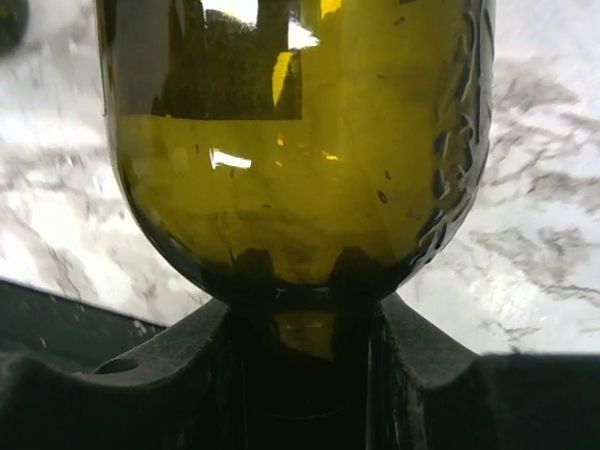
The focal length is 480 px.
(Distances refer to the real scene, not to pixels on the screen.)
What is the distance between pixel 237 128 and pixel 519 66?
25.0cm

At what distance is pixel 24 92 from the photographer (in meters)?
0.34

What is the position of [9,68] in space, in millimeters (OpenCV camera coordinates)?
(-203, -109, 343)

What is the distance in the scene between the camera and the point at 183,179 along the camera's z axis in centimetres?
8.7

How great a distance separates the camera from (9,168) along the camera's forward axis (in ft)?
1.16

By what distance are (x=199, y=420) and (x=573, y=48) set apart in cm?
28.9

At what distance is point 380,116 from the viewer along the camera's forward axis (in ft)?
0.27

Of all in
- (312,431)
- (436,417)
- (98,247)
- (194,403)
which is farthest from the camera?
(98,247)

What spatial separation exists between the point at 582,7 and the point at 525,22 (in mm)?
32

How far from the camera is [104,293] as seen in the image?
353mm

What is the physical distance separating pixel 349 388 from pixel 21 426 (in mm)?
87

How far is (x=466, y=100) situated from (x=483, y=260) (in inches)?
8.86

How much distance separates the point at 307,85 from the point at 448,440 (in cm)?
5.5

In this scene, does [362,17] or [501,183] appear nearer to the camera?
[362,17]

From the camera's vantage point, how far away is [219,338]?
0.09 metres

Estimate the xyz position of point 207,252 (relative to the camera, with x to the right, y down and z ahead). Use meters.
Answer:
(-0.017, 0.005, 0.091)

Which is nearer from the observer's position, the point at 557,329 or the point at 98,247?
the point at 557,329

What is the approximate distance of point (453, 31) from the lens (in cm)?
8.3

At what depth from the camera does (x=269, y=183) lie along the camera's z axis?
8.3cm

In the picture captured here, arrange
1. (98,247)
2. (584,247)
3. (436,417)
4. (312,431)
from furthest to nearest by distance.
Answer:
1. (98,247)
2. (584,247)
3. (312,431)
4. (436,417)

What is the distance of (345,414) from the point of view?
11.9cm

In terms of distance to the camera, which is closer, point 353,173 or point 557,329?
point 353,173

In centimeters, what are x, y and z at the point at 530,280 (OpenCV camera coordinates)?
(14.4, 3.4, 28.9)
